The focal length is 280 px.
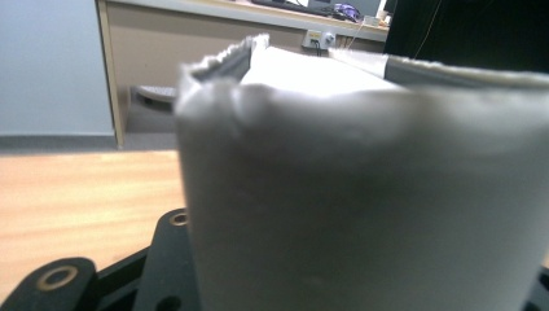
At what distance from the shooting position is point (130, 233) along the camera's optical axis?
27.5 cm

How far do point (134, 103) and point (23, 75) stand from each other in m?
0.682

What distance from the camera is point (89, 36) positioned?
1105 mm

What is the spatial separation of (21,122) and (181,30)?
2.537 feet

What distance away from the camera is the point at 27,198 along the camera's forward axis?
28.8 cm

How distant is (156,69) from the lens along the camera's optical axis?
51.25 inches

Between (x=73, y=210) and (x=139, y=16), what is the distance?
1.146 meters

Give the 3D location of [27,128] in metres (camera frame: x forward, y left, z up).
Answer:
(1.187, 1.052, 0.114)

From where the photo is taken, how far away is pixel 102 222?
0.281m

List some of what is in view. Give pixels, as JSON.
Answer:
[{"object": "book", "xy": [361, 195]}]

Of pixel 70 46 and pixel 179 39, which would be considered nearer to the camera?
pixel 70 46

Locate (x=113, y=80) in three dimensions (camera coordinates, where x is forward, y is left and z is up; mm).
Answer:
(1247, 721, 334)

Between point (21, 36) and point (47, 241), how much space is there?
3.861 feet

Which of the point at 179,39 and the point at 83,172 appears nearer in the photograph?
the point at 83,172

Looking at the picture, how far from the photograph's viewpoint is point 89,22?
1082mm

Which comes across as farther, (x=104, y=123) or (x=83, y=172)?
(x=104, y=123)

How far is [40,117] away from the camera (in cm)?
118.2

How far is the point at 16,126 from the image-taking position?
1.166m
